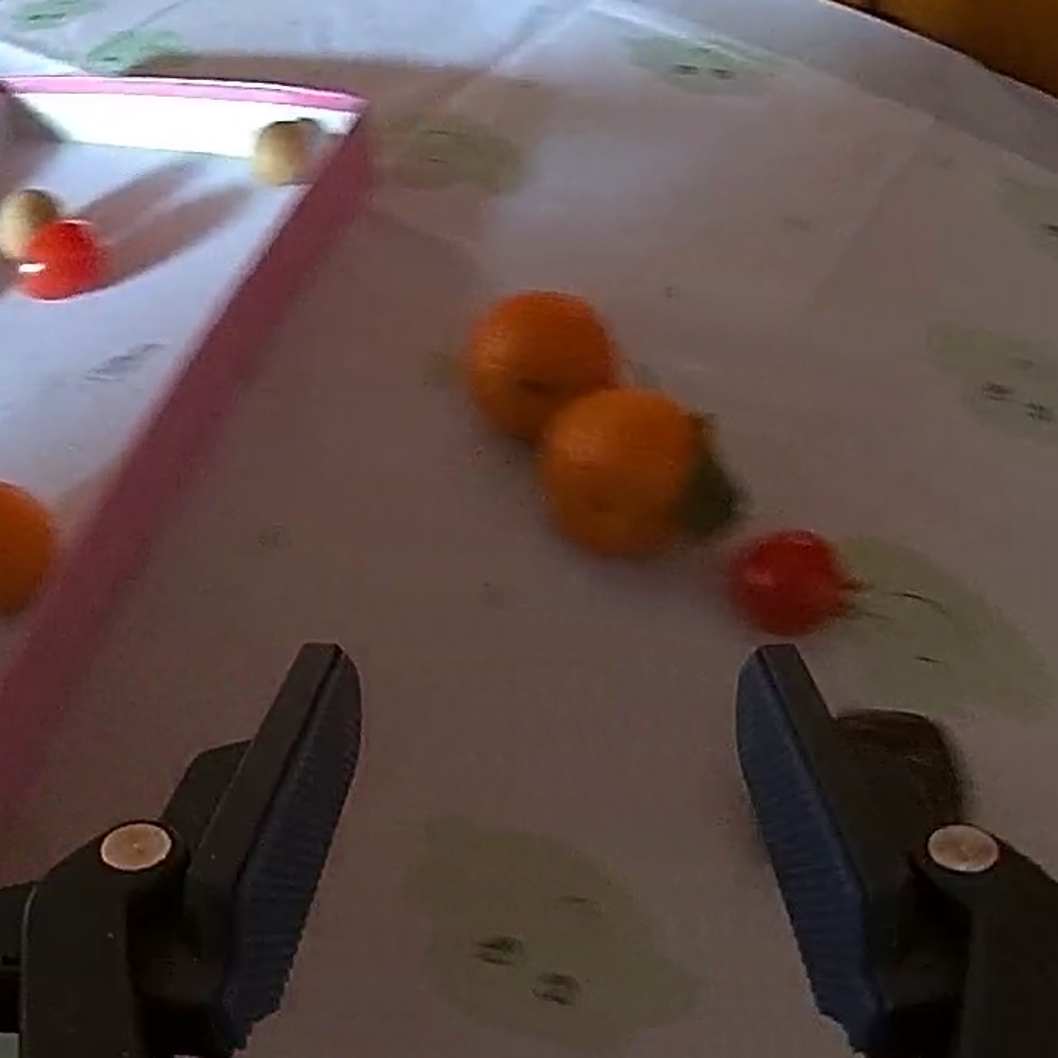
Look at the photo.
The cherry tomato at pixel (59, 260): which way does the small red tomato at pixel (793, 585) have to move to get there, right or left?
left

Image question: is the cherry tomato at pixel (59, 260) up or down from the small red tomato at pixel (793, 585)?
up

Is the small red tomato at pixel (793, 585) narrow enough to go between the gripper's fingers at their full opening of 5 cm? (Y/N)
Y

